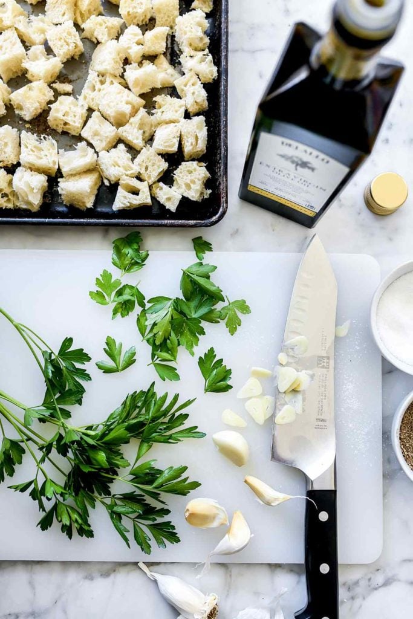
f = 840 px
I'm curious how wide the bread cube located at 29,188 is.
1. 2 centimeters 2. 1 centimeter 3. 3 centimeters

3

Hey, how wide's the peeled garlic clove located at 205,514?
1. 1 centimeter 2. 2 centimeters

2

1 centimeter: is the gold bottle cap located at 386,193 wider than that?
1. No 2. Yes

2

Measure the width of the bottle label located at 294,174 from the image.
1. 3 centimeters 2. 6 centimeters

2

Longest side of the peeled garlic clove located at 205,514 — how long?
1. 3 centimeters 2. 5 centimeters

1

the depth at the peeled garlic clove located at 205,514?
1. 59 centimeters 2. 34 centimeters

1

